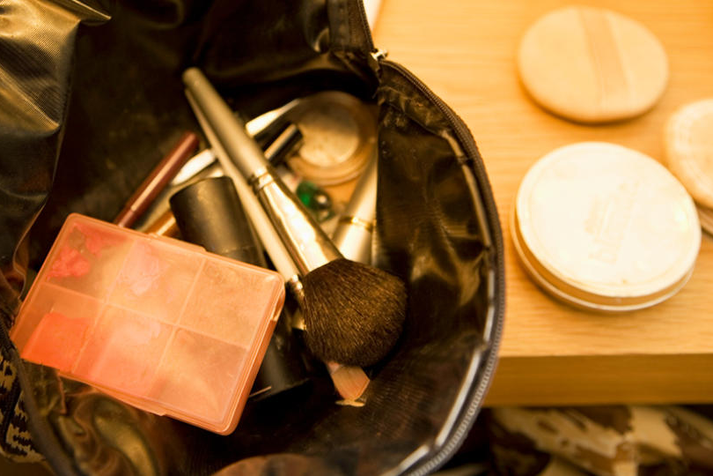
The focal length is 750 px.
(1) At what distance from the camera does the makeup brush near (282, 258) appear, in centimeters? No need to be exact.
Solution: Roughly 36 centimeters from the viewpoint.
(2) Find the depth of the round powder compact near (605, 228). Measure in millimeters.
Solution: 330 millimeters from the camera.
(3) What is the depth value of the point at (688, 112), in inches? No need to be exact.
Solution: Approximately 14 inches.
